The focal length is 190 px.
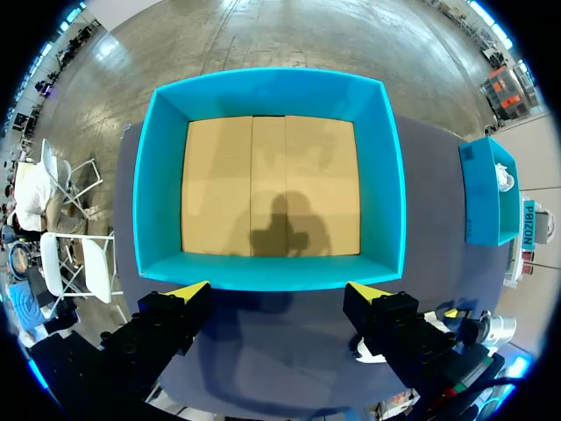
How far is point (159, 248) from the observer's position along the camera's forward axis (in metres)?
0.257

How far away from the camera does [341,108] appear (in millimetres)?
297

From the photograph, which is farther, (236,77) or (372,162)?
(372,162)

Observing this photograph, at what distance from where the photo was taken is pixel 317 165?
1.117ft

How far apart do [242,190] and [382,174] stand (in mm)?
246

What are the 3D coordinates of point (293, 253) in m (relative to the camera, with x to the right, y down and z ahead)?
(0.026, 0.072, 0.339)

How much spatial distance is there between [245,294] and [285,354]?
0.614 feet

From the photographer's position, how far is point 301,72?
0.211m

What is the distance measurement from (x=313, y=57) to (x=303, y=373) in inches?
75.26

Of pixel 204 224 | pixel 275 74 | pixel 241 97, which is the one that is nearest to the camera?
pixel 275 74

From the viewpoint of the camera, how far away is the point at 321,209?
340 mm

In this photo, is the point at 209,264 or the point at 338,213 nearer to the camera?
the point at 209,264

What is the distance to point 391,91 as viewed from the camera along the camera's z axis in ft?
3.653

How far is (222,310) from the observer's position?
0.343m

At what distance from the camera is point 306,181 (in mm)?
340

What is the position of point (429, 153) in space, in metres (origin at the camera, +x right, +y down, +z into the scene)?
(0.397, -0.160, 0.347)

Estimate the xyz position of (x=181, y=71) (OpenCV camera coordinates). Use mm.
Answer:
(-883, -1294, 1117)

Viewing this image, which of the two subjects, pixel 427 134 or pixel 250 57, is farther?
pixel 250 57

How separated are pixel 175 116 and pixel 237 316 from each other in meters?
0.423

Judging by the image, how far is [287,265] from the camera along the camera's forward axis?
285 mm

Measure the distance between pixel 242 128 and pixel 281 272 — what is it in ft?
0.912

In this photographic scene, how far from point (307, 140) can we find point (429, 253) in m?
0.402

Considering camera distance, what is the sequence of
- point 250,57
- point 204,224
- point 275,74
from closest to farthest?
point 275,74, point 204,224, point 250,57
